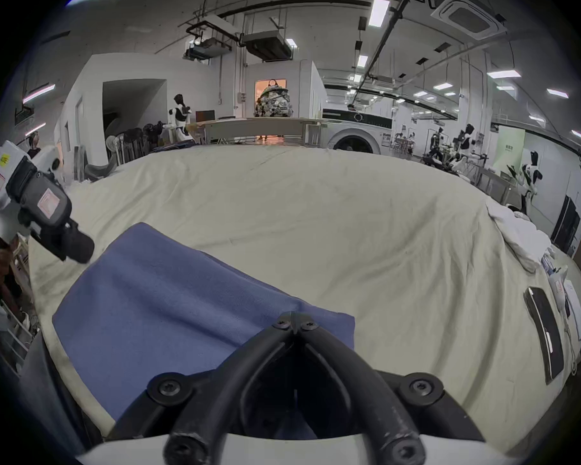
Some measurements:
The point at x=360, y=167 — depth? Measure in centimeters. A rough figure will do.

I'd estimate 51 cm.

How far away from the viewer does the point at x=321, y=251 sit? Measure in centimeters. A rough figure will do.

Roughly 20 cm.

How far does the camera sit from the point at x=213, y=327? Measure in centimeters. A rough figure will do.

Around 12 cm.

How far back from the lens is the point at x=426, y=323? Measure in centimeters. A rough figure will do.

Its depth is about 12 cm.

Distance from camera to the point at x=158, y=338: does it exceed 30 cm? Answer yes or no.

No.

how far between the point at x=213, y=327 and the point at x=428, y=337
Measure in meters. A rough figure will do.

~0.18 m

